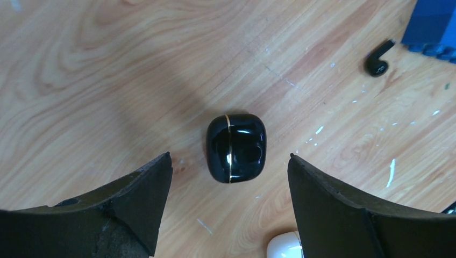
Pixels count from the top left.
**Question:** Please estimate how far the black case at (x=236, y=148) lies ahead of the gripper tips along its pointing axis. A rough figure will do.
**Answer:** 1 centimetre

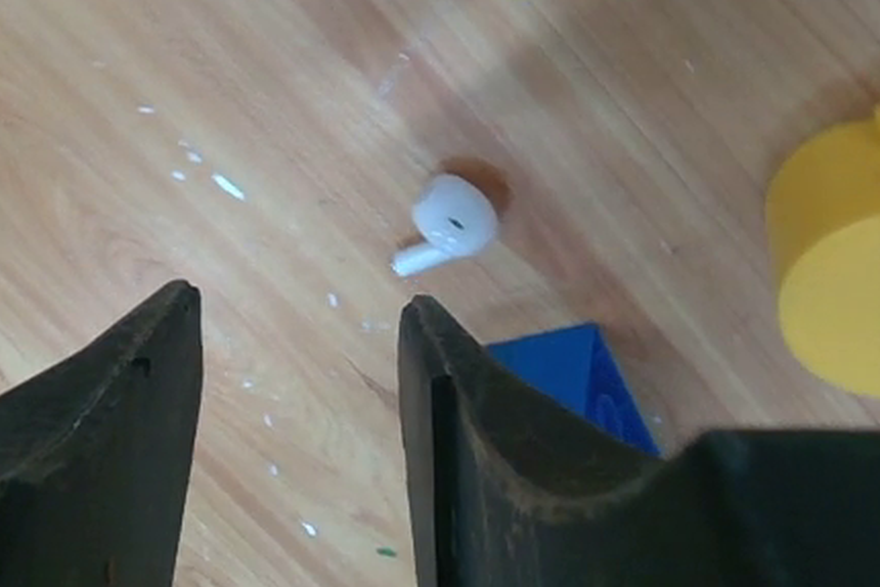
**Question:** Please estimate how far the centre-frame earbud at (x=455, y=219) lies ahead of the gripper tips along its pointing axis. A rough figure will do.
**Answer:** 3 centimetres

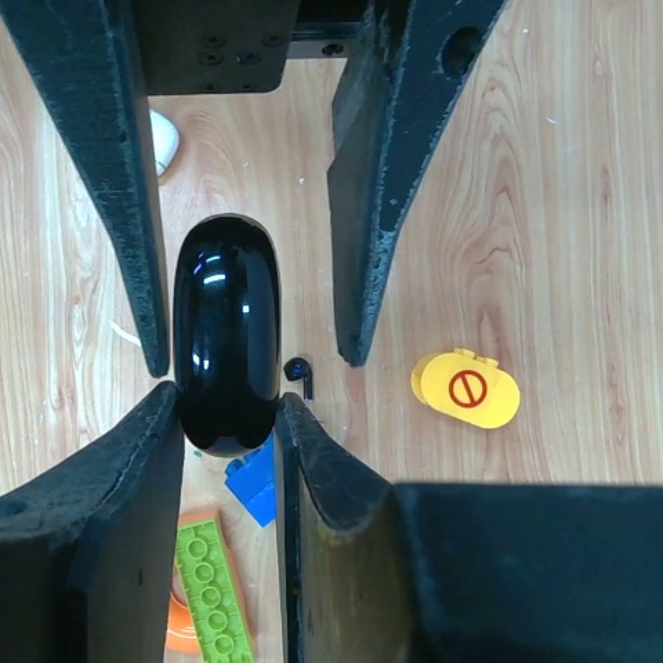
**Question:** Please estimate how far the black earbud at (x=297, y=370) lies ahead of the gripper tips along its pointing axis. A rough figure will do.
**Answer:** 16 centimetres

